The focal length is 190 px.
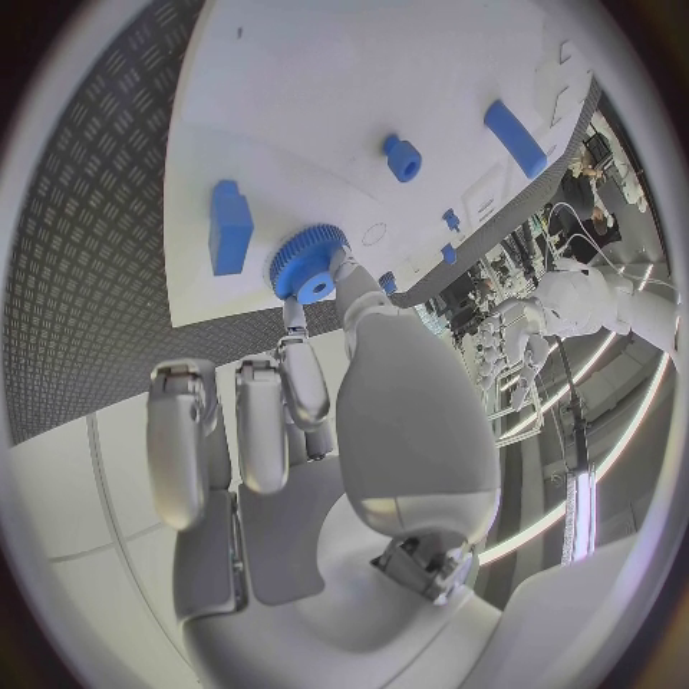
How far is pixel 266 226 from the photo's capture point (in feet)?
0.296

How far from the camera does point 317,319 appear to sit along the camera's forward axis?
278 millimetres

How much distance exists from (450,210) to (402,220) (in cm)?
7.1

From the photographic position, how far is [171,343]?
0.432 feet

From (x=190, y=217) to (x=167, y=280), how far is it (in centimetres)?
3.5

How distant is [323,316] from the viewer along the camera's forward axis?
28.2 cm

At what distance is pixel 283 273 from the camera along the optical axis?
114mm

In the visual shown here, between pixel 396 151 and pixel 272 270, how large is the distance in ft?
0.299

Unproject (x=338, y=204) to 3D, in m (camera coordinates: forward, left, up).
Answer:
(0.103, 0.000, 0.067)

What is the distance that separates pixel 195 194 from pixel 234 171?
0.017 m

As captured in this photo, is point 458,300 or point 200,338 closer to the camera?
point 200,338

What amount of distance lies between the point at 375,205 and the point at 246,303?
0.115 m

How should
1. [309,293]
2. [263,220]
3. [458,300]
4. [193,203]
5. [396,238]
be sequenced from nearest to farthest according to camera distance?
1. [193,203]
2. [263,220]
3. [309,293]
4. [396,238]
5. [458,300]

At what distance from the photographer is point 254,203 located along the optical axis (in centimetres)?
7.4

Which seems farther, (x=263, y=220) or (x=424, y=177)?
(x=424, y=177)

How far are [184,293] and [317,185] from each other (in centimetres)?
9.2

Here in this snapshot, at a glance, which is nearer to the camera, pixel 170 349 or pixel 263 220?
pixel 263 220

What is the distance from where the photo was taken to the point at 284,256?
10.7 centimetres

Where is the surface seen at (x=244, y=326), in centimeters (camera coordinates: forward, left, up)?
(18.3, 9.4, 1.5)

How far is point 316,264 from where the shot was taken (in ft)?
0.390

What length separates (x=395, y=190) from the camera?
114 millimetres

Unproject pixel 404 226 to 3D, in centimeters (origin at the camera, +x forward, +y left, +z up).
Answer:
(16.3, -6.2, 9.0)

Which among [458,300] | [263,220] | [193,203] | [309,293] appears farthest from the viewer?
[458,300]
